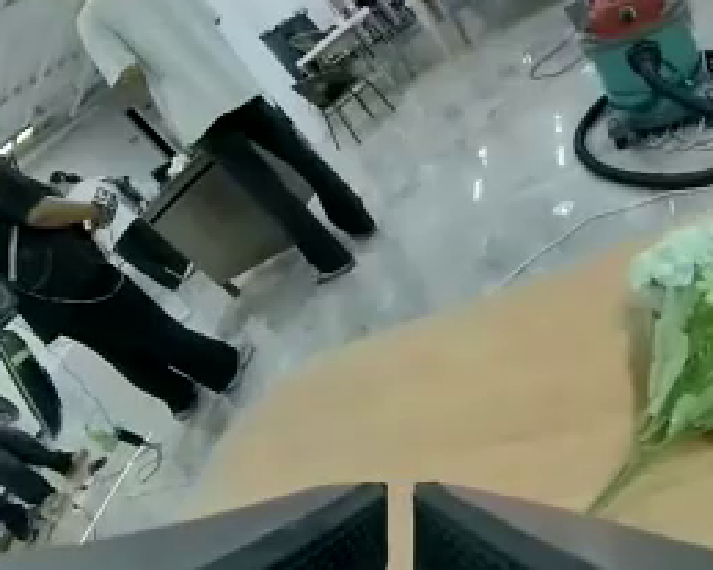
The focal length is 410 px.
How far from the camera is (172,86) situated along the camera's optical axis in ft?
4.403

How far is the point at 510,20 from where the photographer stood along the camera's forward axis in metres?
2.916

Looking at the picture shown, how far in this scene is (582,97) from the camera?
1.441 meters

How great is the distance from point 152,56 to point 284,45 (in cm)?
361.9

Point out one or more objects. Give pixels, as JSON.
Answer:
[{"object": "narrow slit", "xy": [403, 508]}]

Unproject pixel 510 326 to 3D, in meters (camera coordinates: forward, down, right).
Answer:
(0.356, 0.038, 0.138)

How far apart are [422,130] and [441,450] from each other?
235.3 cm

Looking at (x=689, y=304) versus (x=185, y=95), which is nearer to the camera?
(x=689, y=304)

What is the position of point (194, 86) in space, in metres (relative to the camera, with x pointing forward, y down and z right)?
(1.347, -0.691, -0.579)

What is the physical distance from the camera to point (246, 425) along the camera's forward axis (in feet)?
1.787

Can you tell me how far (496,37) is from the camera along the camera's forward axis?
110.40 inches

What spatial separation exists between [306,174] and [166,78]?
0.675 metres

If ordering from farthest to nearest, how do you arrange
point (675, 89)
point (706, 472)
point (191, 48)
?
point (191, 48), point (675, 89), point (706, 472)

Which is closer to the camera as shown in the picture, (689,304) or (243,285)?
(689,304)

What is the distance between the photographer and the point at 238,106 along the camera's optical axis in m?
1.434

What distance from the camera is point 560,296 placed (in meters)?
0.338

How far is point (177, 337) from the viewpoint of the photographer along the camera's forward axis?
1698mm

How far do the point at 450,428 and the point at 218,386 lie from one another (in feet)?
5.533
